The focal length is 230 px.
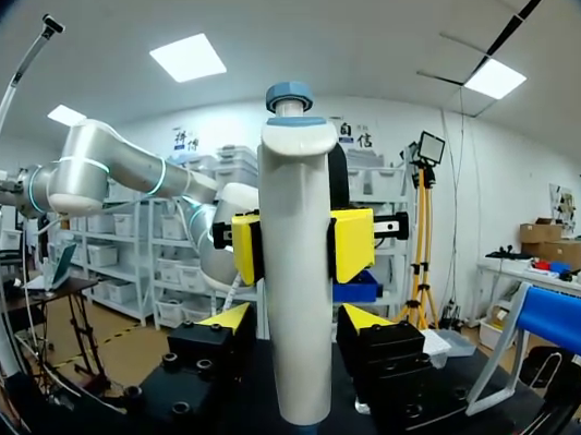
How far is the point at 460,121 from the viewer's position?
216.8cm

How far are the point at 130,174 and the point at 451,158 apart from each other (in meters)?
2.907

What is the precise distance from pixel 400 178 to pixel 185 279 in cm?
198.8

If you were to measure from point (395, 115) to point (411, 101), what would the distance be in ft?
1.077

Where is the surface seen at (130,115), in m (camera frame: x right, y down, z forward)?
(-2.319, -1.487, 2.480)

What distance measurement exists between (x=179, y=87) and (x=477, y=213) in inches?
149.29

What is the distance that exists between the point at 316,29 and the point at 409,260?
1.989 m

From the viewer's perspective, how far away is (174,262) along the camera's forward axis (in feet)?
6.190

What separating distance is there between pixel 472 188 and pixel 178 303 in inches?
136.95

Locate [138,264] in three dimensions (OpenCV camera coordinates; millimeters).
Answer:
(-1548, 464, 1941)

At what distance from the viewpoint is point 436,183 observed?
2163 mm

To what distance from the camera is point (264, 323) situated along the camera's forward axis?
1.791 meters

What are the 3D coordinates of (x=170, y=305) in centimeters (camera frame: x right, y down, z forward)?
(-114.6, 82.7, 185.6)

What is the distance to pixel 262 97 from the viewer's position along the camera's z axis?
245.7 centimetres

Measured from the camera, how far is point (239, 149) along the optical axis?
6.154 ft

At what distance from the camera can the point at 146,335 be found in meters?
1.735

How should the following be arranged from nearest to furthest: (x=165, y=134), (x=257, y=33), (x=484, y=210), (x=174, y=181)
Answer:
(x=174, y=181), (x=257, y=33), (x=484, y=210), (x=165, y=134)

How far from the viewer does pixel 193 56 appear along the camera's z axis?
157.3 cm

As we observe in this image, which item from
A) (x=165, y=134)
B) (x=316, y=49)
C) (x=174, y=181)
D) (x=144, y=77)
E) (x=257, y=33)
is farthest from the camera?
(x=165, y=134)

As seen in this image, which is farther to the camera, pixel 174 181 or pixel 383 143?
pixel 383 143

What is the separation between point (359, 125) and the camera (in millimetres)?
2306

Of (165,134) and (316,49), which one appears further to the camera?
(165,134)

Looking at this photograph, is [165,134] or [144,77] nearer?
[144,77]
